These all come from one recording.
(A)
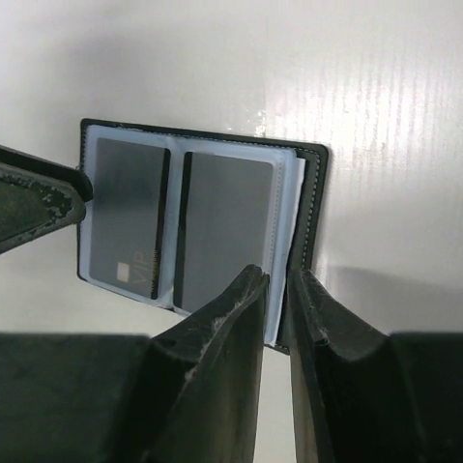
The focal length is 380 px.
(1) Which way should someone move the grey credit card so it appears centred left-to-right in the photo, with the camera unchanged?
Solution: Right
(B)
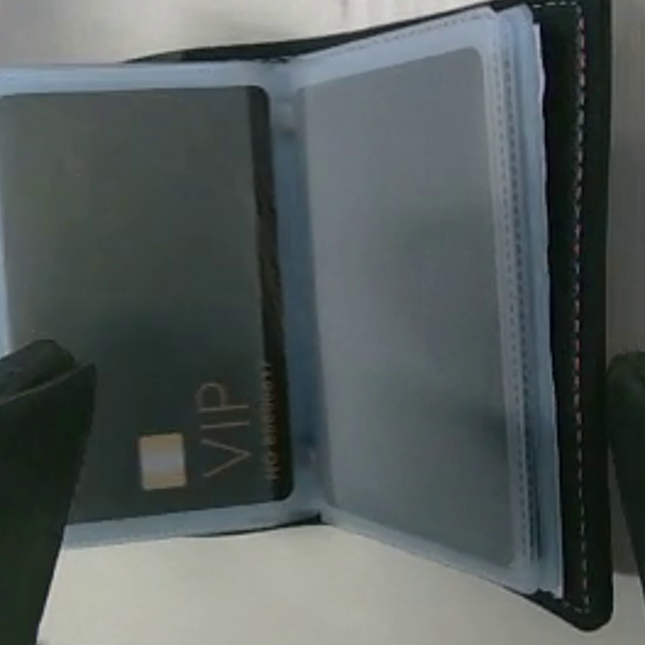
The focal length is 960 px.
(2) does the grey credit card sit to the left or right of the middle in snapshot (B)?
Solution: Left
